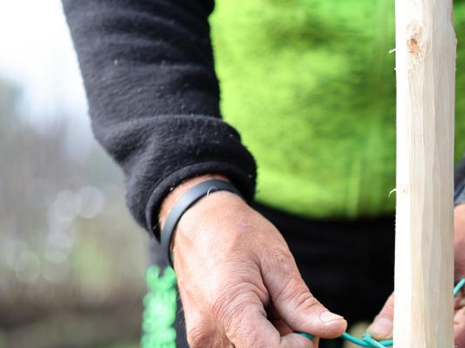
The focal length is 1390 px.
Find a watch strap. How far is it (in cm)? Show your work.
Location: (186, 205)
Opposite edges: (160, 245), (215, 180)
Apparent size = √((215 − 160)² + (245 − 180)²) = 85 px
Physical size ≈ 6.1 cm
Distance = focal length × physical size / apparent size = 1390 × 6.1 / 85 = 99.8 cm
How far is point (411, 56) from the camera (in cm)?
91.4
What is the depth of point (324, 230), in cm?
120.9
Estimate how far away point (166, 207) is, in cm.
101.0
